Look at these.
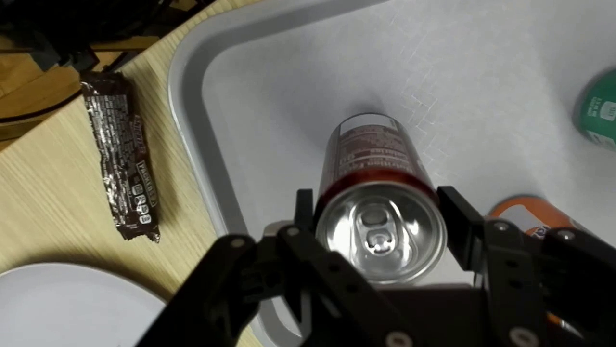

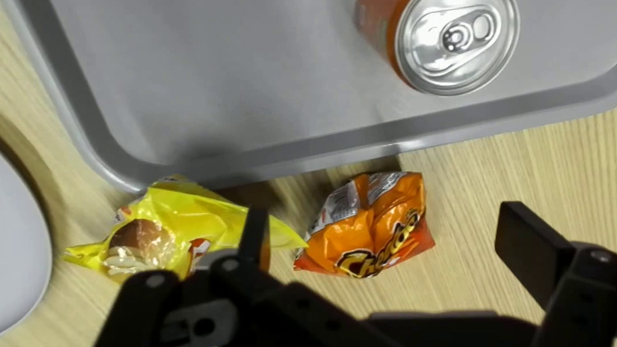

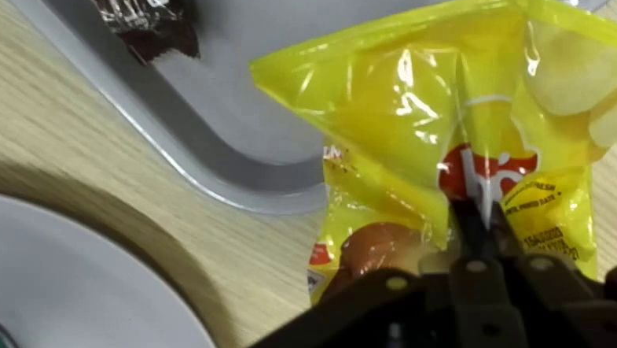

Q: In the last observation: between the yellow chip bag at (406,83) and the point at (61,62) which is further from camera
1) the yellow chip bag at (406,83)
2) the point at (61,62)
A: 2)
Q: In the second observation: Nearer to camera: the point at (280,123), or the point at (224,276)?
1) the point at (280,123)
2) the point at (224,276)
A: 2)
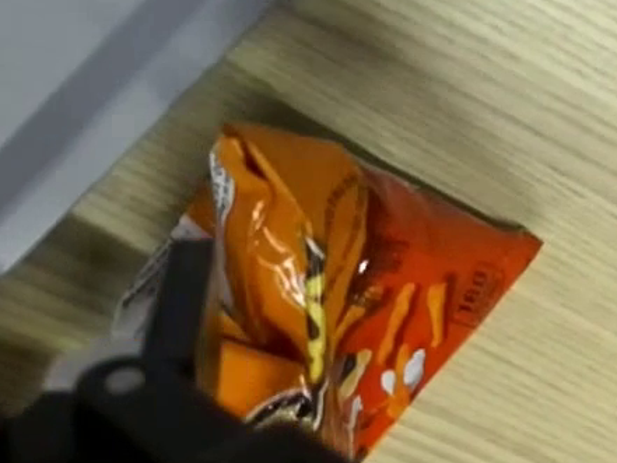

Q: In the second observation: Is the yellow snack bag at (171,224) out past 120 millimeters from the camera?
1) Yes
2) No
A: 1)
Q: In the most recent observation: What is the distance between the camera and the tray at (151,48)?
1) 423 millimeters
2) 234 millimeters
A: 2)
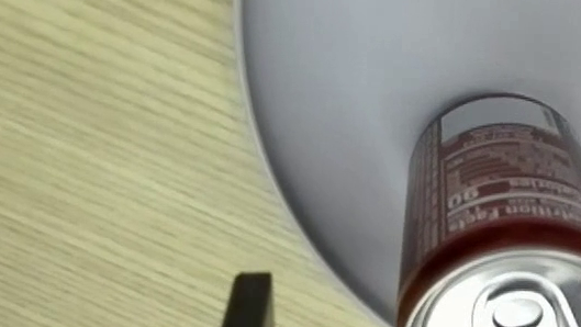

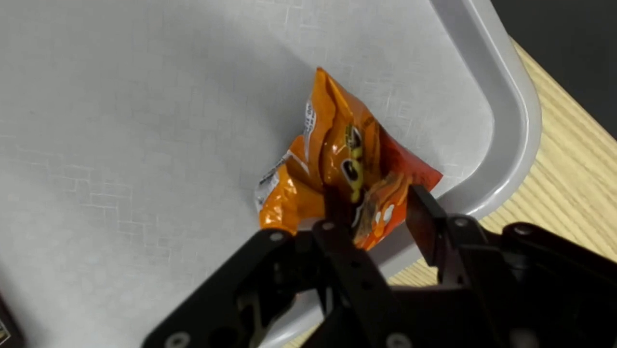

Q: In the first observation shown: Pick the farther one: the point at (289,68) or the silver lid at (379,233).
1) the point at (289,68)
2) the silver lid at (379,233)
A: 1)
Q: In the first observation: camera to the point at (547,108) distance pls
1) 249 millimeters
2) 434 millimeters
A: 1)
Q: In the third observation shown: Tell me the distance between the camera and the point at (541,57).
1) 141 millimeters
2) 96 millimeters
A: 1)
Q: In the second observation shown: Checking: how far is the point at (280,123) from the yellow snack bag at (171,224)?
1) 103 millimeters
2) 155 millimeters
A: 1)
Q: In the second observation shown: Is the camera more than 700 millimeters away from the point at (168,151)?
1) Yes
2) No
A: 2)
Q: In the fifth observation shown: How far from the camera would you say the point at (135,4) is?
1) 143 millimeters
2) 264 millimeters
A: 2)
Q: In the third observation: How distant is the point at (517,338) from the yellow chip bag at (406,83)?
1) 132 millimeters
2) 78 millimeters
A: 2)
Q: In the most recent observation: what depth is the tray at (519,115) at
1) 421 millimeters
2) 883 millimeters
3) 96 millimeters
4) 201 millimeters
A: 4)
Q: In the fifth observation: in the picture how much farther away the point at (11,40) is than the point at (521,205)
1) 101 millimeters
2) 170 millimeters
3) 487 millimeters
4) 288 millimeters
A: 1)
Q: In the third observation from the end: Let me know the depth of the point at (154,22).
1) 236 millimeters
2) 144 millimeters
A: 1)
